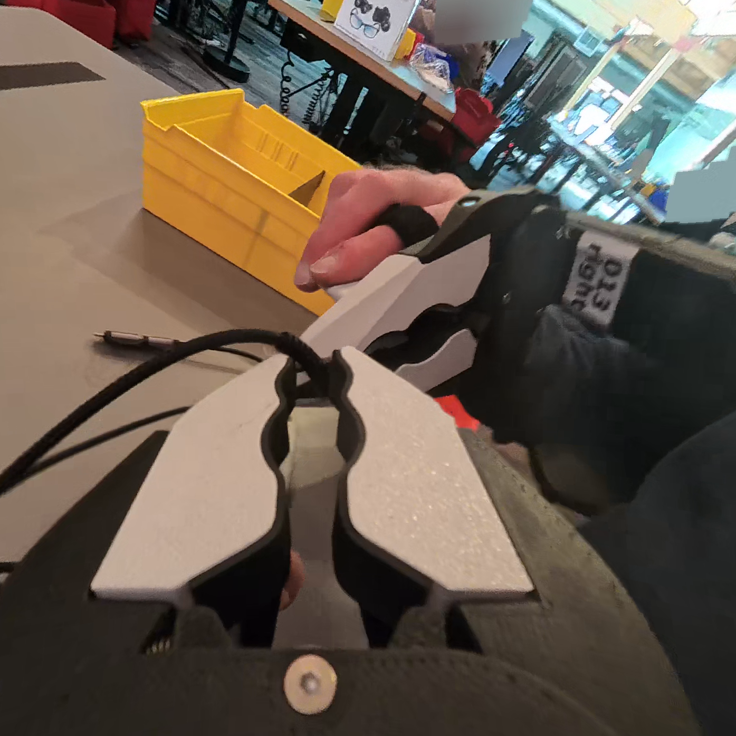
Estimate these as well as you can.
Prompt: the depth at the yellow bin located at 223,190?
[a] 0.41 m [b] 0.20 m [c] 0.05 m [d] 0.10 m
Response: [a]

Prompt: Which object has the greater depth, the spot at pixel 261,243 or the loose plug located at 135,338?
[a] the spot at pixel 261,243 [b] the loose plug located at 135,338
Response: [a]

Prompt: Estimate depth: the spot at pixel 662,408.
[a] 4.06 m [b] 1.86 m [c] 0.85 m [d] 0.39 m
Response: [d]

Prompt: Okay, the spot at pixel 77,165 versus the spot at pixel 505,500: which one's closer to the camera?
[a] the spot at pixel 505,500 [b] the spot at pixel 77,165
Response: [a]

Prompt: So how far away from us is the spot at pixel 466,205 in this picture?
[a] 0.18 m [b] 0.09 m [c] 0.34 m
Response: [a]

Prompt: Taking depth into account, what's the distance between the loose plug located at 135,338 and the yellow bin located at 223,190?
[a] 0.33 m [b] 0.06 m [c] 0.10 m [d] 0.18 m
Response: [d]

